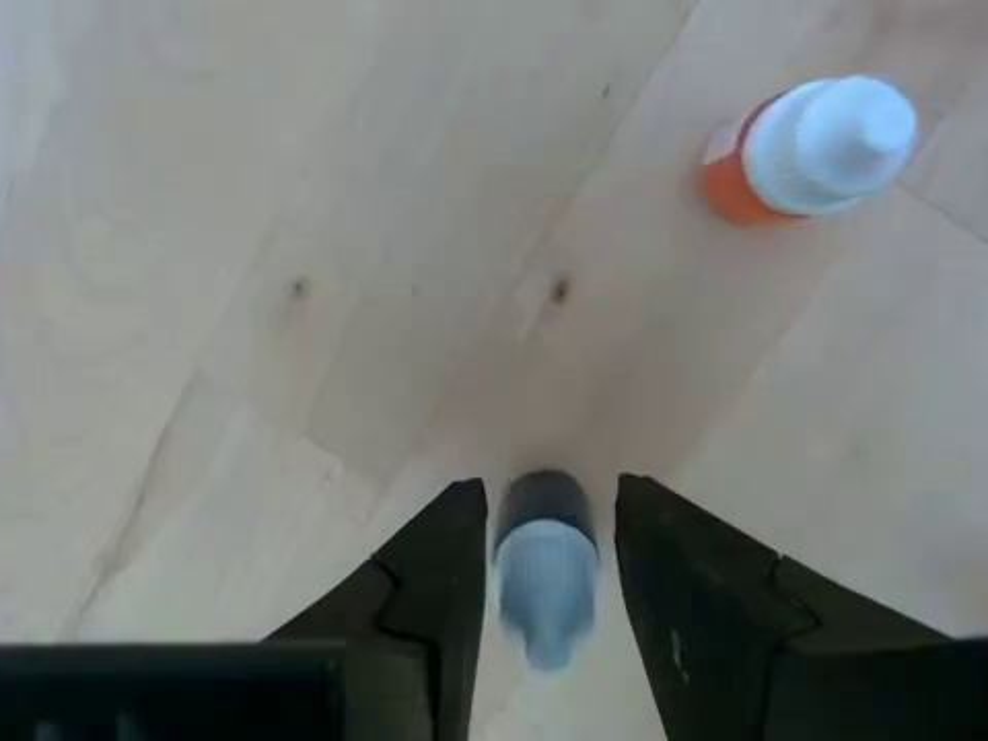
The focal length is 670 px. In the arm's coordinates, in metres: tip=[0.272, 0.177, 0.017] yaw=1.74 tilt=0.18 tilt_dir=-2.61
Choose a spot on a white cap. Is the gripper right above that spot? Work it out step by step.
White cap: pixel (832, 140)
Spot straight below the gripper: (542, 449)
Offset right in the image ≈ 0.033 m
Offset up in the image ≈ 0.052 m
Image right, in the arm's axes = (cos(yaw), sin(yaw)) = (cos(1.74), sin(1.74)) = (-0.168, 0.986)
Image up, in the arm's axes = (-sin(yaw), cos(yaw)) = (-0.986, -0.168)
Move = offset right × image right + offset up × image up = 0.033 × (-0.168, 0.986) + 0.052 × (-0.986, -0.168) = (-0.057, 0.024) m
New position = tip + move = (0.272, 0.177) + (-0.057, 0.024) = (0.215, 0.201) m
Length of the move = √((-0.057)² + 0.024²) = 0.062 m
Lined up (within 0.02 m)? 0.062 ≥ 0.02, so no
